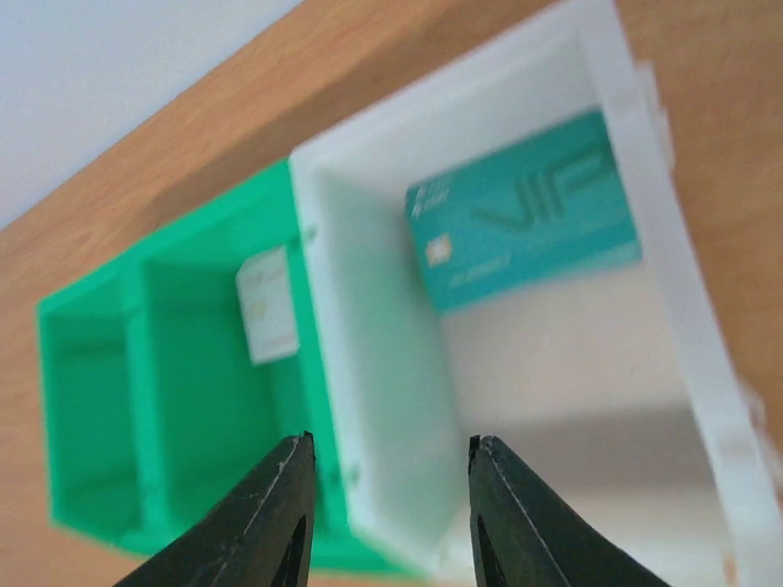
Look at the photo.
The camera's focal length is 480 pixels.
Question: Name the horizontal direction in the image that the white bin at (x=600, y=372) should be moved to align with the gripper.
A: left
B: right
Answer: A: left

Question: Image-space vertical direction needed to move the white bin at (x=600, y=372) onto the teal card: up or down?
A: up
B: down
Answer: A: up

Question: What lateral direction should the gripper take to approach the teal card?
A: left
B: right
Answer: B: right

